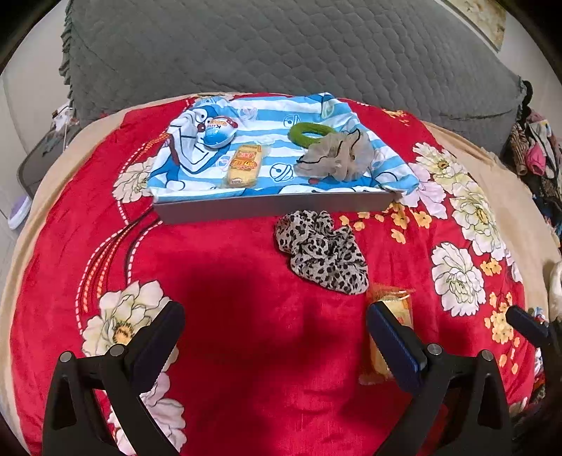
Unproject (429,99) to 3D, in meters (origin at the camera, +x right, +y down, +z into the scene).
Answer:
(0.567, -0.529, 0.531)

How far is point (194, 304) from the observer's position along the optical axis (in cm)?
19.3

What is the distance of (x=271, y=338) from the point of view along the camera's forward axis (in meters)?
0.18

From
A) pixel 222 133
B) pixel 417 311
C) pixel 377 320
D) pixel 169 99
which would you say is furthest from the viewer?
pixel 169 99

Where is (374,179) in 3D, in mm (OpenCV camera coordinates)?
(135, -84, 272)

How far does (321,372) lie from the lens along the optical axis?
0.16 metres

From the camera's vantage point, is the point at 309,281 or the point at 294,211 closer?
the point at 309,281

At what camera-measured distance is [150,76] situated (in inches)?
16.04

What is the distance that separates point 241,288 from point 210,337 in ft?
0.19

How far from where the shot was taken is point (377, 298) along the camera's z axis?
0.606ft

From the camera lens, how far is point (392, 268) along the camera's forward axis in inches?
8.64

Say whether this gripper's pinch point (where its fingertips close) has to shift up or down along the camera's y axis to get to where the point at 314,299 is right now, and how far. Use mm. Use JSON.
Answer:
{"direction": "down", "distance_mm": 22}

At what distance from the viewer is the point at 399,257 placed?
22.7 cm

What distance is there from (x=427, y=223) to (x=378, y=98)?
0.55 metres

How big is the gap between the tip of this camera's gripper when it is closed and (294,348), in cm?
7.6

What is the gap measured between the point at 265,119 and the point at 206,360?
1.273ft

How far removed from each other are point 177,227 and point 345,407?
0.851ft

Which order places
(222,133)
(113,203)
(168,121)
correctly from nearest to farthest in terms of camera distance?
1. (113,203)
2. (222,133)
3. (168,121)

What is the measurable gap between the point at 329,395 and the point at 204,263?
177 millimetres

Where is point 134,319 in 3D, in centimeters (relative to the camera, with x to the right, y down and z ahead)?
(-14.2, 7.8, 17.2)

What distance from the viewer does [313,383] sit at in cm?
15.5

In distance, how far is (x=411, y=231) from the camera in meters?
0.24

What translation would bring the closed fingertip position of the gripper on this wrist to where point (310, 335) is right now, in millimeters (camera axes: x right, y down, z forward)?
(30, 51, 51)

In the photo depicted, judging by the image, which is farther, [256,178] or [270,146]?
[270,146]

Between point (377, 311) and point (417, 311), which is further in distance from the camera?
point (417, 311)

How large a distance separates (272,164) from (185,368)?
0.28 m

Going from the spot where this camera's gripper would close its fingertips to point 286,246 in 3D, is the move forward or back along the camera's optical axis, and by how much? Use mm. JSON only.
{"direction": "forward", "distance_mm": 77}
